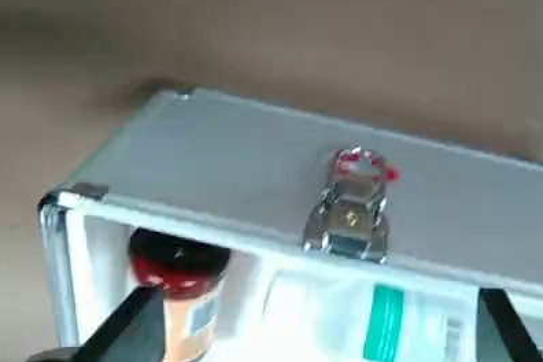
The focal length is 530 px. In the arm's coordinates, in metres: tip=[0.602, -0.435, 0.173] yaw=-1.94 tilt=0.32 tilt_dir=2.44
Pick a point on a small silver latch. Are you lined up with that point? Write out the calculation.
Small silver latch: at (347, 225)
Spot straight below the gripper: (373, 89)
Error right in the picture ≈ -0.001 m
Error up in the picture ≈ -0.014 m
Picture right, in the arm's axes = (cos(yaw), sin(yaw)) = (cos(-1.94), sin(-1.94)) = (-0.361, -0.933)
Picture up, in the arm's axes = (-sin(yaw), cos(yaw)) = (0.933, -0.361)
Move = error right × picture right + error up × picture up = -0.001 × (-0.361, -0.933) + (-0.014) × (0.933, -0.361) = (-0.013, 0.006) m
Target = tip + move = (0.602, -0.435) + (-0.013, 0.006) = (0.589, -0.429) m
Distance to move = √((-0.013)² + 0.006²) = 0.014 m
Lined up (within 0.02 m)? 0.014 < 0.02, so yes
